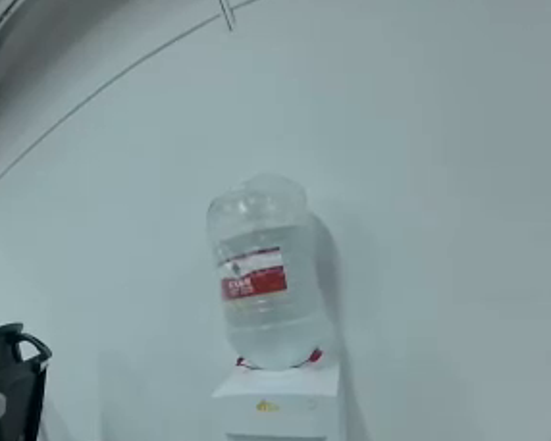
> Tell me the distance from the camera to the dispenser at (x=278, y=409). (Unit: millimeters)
about 519mm
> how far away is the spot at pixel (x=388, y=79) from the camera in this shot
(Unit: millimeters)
about 855mm
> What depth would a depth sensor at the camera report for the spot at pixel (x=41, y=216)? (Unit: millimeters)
about 1098mm
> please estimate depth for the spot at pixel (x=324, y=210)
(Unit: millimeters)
about 835mm
